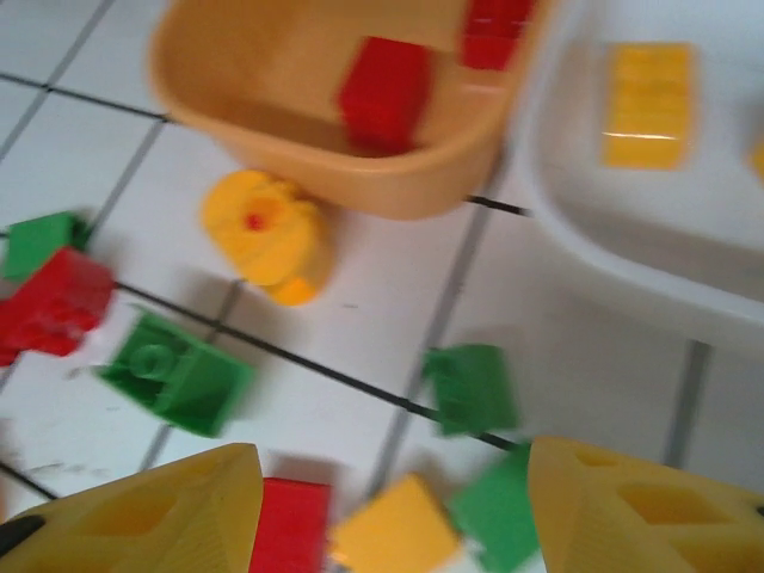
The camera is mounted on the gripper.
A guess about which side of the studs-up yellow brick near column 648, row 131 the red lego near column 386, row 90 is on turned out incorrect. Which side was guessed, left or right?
Right
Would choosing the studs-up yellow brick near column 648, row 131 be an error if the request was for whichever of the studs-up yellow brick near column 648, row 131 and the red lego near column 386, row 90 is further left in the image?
Yes
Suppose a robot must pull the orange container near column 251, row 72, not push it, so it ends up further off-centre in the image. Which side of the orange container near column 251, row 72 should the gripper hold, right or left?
Left
